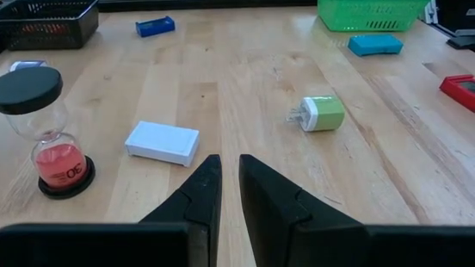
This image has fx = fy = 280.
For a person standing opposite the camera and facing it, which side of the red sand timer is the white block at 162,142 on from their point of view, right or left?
Left.
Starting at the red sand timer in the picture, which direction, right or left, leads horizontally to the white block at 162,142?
Right.
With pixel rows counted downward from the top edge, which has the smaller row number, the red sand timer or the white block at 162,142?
The red sand timer.
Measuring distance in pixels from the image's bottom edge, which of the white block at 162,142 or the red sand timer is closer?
The white block.
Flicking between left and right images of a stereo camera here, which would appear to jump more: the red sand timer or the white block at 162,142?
The red sand timer.
